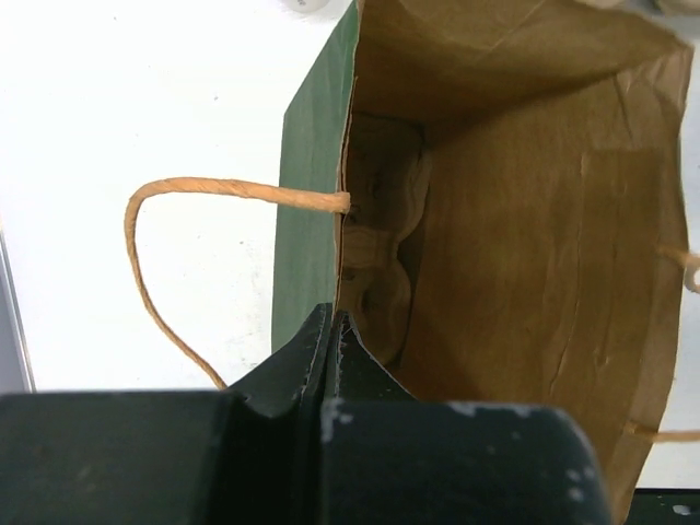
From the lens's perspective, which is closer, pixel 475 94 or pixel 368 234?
pixel 475 94

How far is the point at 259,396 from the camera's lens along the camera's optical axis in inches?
2.95

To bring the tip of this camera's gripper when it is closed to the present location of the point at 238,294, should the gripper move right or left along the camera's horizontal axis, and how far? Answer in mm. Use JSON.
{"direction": "left", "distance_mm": 109}

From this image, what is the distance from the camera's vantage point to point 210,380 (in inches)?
18.47

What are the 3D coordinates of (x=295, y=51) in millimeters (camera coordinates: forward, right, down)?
(405, -49, -204)

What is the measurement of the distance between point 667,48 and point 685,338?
31.6 centimetres

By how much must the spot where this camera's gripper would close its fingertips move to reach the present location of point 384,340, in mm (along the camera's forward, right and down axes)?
(196, 34, 42)

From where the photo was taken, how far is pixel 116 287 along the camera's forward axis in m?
0.477

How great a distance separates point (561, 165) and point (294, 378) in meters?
0.179

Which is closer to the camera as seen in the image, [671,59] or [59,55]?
[671,59]

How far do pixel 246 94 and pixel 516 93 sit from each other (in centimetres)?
28.8

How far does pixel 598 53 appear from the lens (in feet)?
0.537

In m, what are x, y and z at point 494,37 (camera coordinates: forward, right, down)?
(0.168, 0.058, -0.091)

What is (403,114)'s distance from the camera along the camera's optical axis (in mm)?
307

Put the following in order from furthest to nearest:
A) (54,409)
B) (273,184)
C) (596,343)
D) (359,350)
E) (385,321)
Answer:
(273,184)
(385,321)
(596,343)
(359,350)
(54,409)

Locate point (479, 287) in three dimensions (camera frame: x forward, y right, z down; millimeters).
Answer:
(266, 82, 12)

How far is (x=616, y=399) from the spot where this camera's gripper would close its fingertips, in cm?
12.5

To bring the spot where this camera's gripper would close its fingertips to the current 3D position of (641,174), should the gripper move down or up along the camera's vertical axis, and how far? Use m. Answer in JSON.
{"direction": "up", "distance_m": 0.054}

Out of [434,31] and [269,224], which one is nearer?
[434,31]

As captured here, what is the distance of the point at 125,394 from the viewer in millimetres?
34

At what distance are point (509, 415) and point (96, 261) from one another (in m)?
0.532

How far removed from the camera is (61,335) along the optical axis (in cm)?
50.0

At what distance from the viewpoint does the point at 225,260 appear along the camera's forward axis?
447mm

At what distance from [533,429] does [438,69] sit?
211 millimetres

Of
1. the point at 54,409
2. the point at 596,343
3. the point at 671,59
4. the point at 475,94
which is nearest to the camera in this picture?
the point at 54,409

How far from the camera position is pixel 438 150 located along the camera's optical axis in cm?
31.2

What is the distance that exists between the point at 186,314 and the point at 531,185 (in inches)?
14.71
